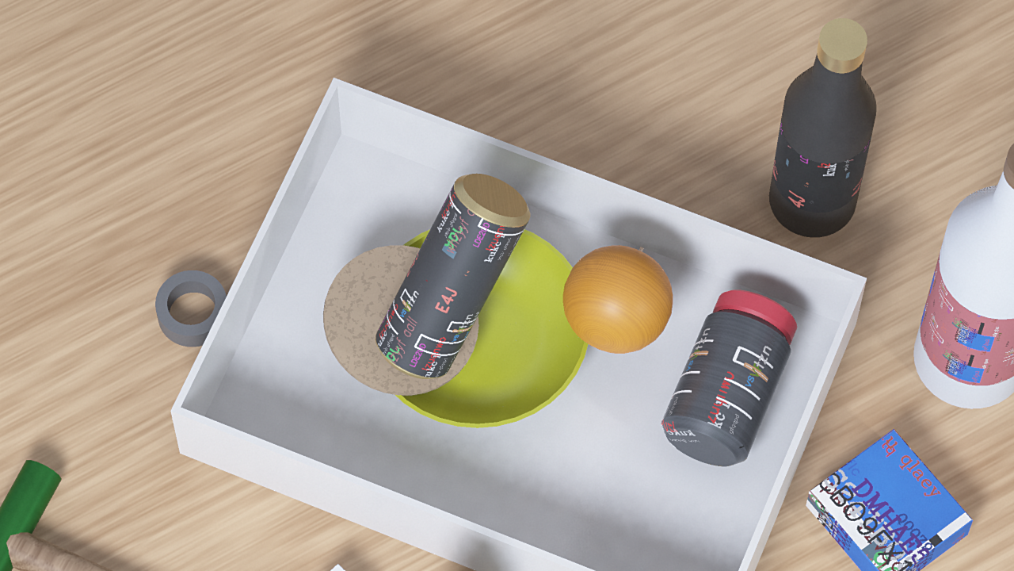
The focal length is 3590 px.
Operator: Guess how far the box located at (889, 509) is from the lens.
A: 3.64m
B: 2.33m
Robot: B
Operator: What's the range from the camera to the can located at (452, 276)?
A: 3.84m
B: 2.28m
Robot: B
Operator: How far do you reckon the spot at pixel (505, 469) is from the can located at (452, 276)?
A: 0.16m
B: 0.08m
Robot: A
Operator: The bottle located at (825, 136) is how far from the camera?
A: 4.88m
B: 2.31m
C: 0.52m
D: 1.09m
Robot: B
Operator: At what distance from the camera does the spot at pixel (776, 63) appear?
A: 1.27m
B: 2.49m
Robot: B
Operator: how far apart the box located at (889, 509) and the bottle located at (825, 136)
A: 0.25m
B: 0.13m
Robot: A
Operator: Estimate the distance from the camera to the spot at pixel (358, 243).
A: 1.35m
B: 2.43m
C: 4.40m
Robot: B
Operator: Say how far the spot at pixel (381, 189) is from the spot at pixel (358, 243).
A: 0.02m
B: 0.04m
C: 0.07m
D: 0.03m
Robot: B
